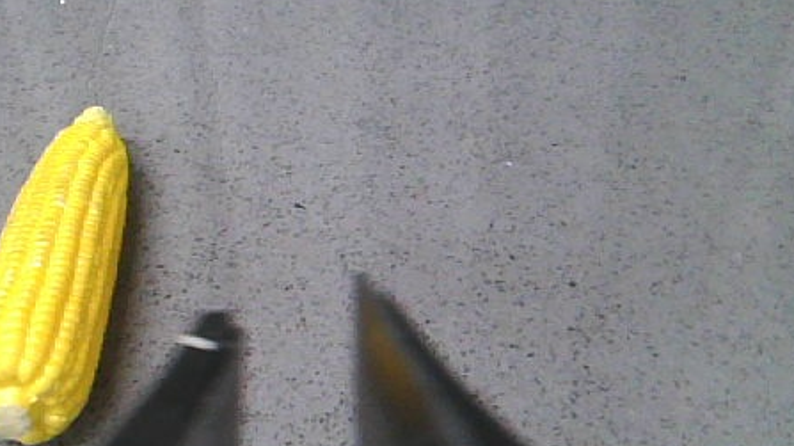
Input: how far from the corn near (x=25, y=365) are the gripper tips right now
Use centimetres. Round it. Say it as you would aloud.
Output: twenty centimetres
